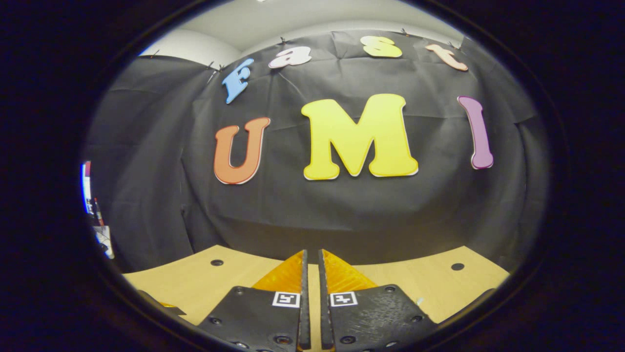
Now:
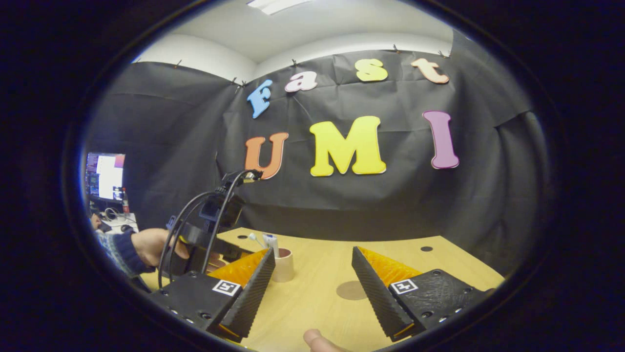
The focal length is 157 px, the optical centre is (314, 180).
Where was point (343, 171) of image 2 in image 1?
[354, 172]
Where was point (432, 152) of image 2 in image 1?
[471, 148]
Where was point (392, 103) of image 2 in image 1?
[414, 83]
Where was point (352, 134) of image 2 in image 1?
[367, 116]
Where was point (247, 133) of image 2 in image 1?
[218, 122]
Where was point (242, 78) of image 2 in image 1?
[220, 63]
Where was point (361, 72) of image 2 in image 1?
[369, 47]
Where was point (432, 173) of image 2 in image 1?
[471, 174]
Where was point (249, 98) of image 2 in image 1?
[224, 81]
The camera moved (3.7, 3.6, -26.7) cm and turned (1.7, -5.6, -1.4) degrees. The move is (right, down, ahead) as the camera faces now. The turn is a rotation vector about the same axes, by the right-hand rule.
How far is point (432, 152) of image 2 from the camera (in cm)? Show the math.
In image 1: (471, 148)
Lens distortion: too large to triangulate
Depth by eye ≈ 52.4 cm
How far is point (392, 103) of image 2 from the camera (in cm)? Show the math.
In image 1: (414, 83)
Lens distortion: too large to triangulate
Depth by eye ≈ 63.4 cm
